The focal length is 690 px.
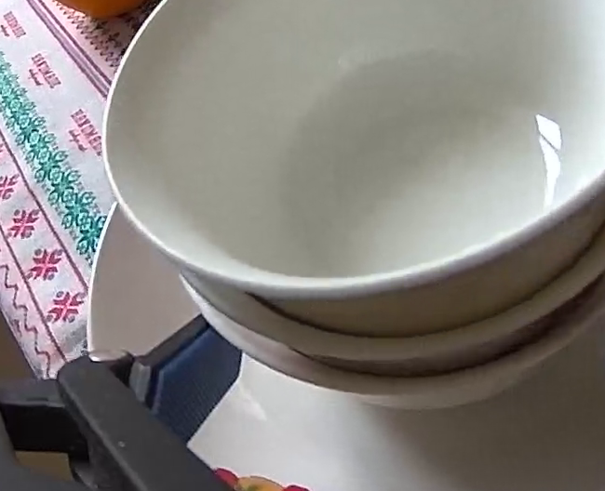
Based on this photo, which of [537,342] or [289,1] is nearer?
[537,342]

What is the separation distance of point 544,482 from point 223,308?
0.341ft

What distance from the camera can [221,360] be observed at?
5.19 inches

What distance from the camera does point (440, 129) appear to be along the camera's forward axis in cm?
15.8

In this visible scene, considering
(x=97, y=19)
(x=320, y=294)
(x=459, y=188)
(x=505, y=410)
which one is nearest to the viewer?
(x=320, y=294)

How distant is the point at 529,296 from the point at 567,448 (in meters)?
0.083

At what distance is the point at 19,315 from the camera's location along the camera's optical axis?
0.263 meters

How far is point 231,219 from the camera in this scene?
0.138 metres

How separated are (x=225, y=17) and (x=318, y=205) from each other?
0.048 meters

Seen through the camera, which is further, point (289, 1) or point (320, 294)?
point (289, 1)

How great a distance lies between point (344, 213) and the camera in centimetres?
15.2

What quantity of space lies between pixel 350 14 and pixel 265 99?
0.099ft

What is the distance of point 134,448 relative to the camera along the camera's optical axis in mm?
80

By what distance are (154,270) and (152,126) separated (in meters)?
0.077

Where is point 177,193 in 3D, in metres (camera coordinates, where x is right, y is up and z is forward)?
(-0.024, 0.009, 0.129)

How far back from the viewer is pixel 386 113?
0.162 m

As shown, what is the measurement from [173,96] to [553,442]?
0.127 meters

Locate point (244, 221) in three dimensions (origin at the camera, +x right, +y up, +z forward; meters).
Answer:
(-0.012, 0.005, 0.141)

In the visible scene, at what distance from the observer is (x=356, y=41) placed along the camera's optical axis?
0.162 meters

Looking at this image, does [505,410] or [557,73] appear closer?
[557,73]

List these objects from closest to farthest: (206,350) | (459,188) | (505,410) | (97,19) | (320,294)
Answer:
(320,294) → (206,350) → (459,188) → (505,410) → (97,19)

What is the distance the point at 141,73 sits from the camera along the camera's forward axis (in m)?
0.137

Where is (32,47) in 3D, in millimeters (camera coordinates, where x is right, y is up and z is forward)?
(-161, 108, 372)
